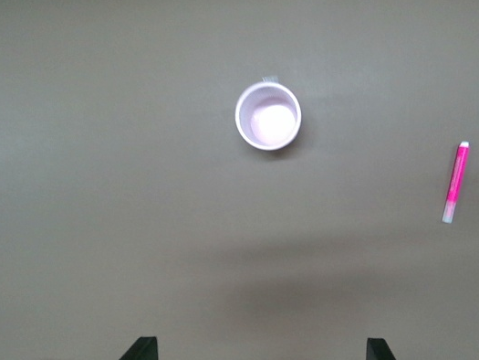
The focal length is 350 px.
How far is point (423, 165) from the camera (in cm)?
57.3
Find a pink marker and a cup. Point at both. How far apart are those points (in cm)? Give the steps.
Pink marker: pixel (463, 148), depth ≈ 55.7 cm
Cup: pixel (267, 114), depth ≈ 55.0 cm
Offset across the image ≈ 31.4 cm
Depth offset = 55.7 - 55.0 = 0.7 cm
Straight-line distance = √(offset across the image² + depth offset²) = √(31.4² + 0.7²) = 31.4 cm
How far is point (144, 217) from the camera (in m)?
0.607
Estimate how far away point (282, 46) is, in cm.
54.6
